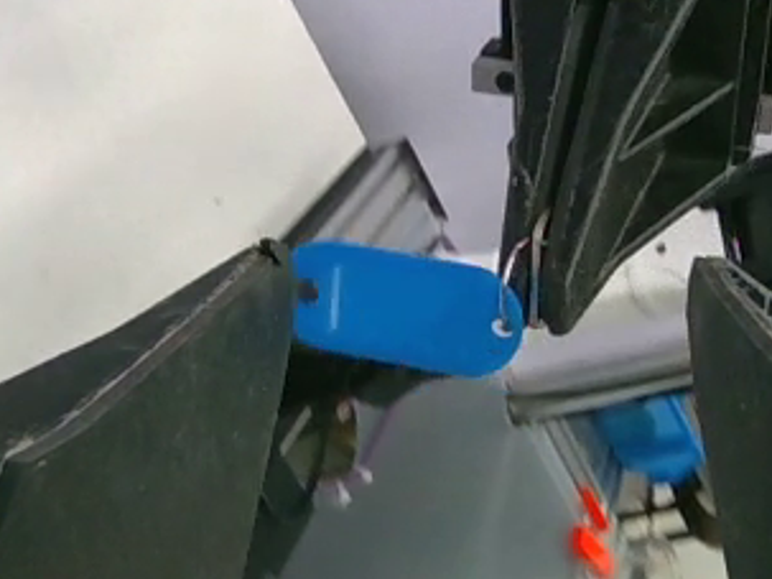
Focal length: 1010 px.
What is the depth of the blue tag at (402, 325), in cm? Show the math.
Physical size ~ 2.1 cm
Edge pixels: (396, 366), (414, 256)
Size in pixels = sqrt((414 - 396)**2 + (366 - 256)**2) = 111 px
Distance from the camera = focal length * physical size / size in pixels = 1010 * 2.1 / 111 = 19.1 cm
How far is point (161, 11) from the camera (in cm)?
72.2
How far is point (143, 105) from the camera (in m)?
0.68
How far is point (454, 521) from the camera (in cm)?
86.9
